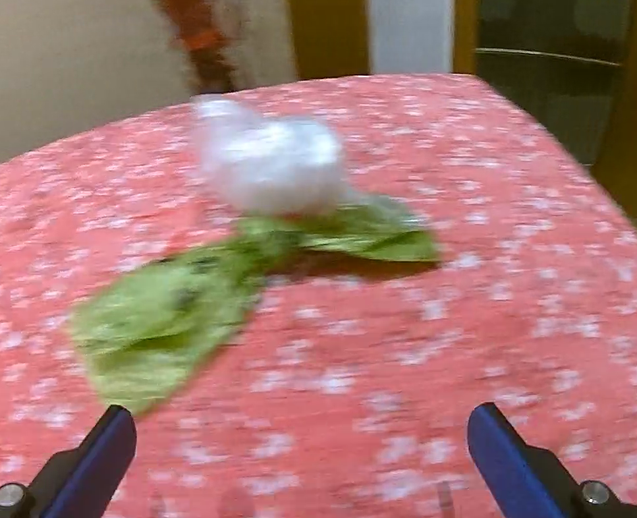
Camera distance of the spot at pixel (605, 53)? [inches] About 43.7 inches
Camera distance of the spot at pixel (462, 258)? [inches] About 8.1 inches
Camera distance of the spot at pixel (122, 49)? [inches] About 27.5 inches
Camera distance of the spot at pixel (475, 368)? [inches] About 6.3 inches
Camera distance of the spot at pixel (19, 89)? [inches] About 26.5 inches
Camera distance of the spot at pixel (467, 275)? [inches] About 7.8 inches
